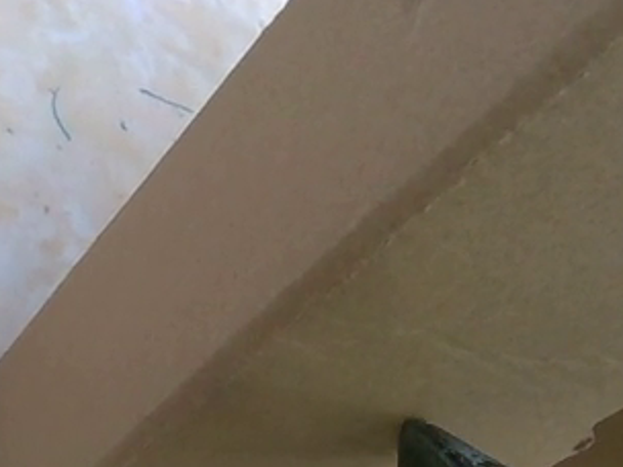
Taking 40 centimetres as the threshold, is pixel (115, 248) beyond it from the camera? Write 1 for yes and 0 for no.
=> 0
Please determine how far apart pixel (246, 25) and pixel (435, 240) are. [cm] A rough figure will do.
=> 30 centimetres
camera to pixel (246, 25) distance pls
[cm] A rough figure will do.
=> 40 centimetres
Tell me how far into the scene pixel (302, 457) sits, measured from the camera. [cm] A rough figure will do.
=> 16 centimetres
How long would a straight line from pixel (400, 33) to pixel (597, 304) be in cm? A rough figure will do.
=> 5 centimetres
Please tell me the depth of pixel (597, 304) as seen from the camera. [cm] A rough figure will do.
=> 14 centimetres
